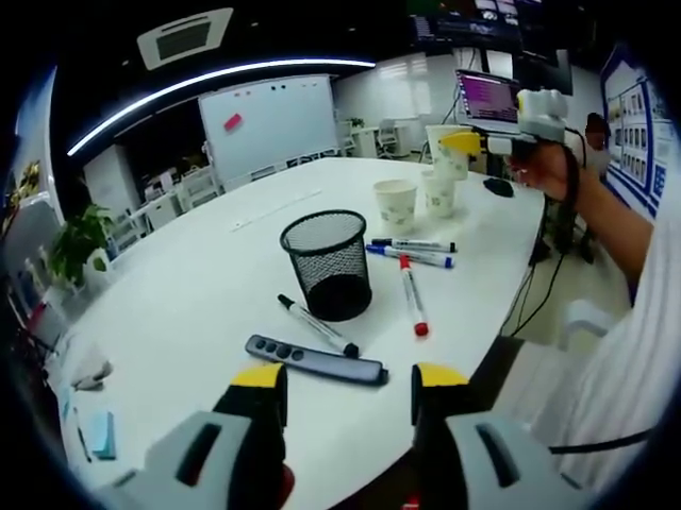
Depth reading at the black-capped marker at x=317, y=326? Roughly 23.0 cm.
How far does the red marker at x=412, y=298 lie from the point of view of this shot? Roughly 24.4 cm.
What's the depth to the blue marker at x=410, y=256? Roughly 31.3 cm.
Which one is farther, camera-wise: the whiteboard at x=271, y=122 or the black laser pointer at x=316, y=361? The whiteboard.
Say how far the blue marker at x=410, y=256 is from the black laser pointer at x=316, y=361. Roughly 19.6 cm.
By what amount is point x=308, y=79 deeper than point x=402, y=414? Roughly 97.9 cm.
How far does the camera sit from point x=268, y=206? Roughly 63.6 cm.
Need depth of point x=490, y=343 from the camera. Roughly 18.3 cm.
